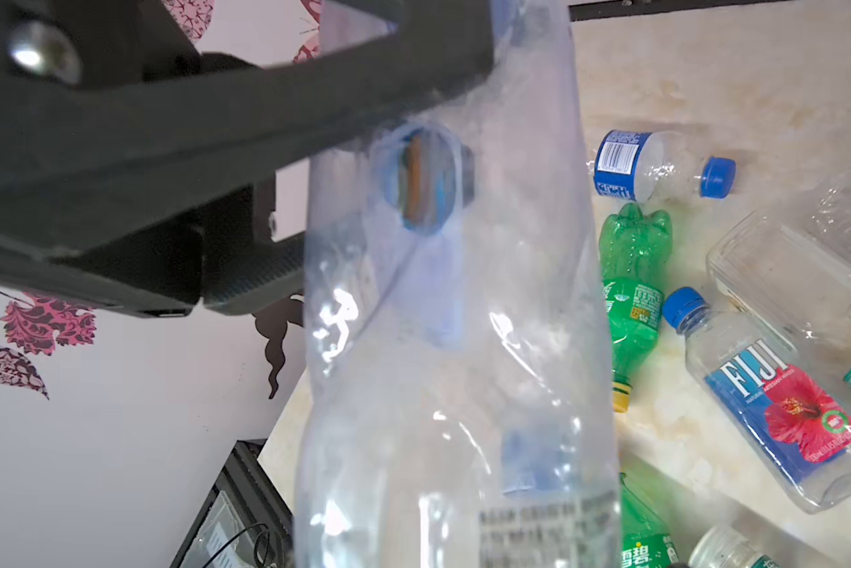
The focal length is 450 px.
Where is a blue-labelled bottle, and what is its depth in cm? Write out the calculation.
Position in the image: (818, 446)
Opposite edges: (736, 423), (800, 358)
Size in the image = √((800 − 736)² + (423 − 358)²) = 91 px
Actual size ≈ 5.6 cm
Distance = focal length × actual size ÷ size in the image = 450 × 5.6 ÷ 91 = 27.7 cm
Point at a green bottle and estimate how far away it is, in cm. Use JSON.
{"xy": [636, 241], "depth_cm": 37.1}
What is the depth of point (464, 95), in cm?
7.2
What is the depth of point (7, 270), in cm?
7.3
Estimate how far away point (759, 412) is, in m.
0.28
